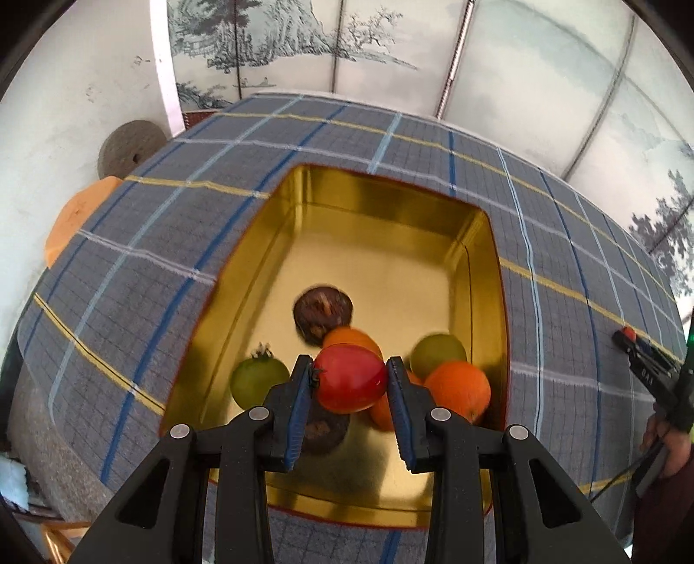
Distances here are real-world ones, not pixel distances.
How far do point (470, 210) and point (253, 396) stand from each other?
21.9 centimetres

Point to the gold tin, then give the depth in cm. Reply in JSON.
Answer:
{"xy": [486, 278], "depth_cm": 18.7}

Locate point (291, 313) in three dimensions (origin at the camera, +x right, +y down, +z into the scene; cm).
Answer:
(-4.1, 1.4, 19.2)

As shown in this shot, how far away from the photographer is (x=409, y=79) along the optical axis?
2.161ft

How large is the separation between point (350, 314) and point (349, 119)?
0.37 meters

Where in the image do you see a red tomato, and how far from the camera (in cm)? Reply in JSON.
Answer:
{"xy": [349, 376], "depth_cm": 10.3}

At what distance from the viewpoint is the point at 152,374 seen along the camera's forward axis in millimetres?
153

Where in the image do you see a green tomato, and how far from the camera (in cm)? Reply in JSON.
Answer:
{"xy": [257, 382], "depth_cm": 13.1}

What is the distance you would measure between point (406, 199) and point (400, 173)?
0.10 metres

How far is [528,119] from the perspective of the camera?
0.56m

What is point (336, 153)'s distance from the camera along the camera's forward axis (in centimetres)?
31.2

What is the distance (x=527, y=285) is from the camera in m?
0.23

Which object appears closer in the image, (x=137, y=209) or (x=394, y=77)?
(x=137, y=209)

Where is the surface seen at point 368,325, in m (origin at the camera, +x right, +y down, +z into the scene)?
(0.015, 0.023, 0.194)

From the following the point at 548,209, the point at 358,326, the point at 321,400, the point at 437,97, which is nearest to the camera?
the point at 321,400

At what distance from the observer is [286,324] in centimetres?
18.7

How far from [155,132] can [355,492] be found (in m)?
1.74

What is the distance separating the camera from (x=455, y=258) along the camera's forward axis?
0.24 meters

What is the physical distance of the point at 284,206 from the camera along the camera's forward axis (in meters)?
0.21

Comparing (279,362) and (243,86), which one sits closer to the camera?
(279,362)

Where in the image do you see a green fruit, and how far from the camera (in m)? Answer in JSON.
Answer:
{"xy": [437, 356], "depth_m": 0.151}
